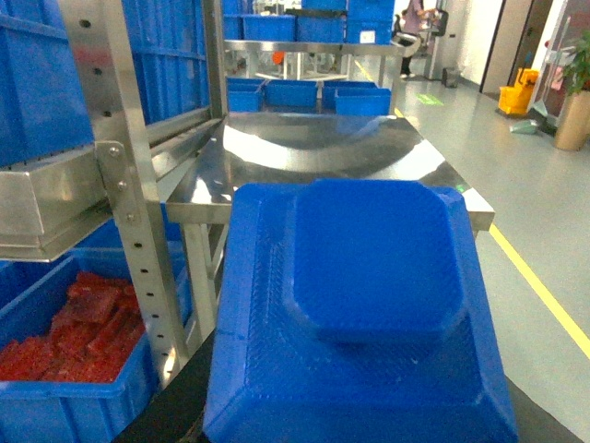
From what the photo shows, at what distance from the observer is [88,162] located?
46.6 cm

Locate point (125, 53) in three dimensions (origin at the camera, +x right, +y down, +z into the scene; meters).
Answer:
(-0.215, -0.216, 0.450)

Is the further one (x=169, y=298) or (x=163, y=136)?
(x=163, y=136)

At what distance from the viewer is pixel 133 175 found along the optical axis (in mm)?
498

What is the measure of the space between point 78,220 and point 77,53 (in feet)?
0.641

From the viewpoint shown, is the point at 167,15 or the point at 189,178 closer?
the point at 189,178

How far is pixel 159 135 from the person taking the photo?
28.77 inches

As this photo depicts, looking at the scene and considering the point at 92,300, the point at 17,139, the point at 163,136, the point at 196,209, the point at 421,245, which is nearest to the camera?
the point at 421,245

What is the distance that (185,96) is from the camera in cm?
97.3

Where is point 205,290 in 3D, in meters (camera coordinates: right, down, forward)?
(-0.188, 0.114, 0.713)

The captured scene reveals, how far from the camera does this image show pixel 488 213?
24.39 inches

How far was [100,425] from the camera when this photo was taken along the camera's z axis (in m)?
0.648

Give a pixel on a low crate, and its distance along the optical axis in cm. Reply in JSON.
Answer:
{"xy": [54, 405], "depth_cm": 62.4}

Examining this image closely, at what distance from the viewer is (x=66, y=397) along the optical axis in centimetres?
61.8

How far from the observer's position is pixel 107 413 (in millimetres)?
636

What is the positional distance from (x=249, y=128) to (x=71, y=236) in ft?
2.084

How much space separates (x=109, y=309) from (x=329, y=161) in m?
0.648

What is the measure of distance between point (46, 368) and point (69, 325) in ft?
0.442
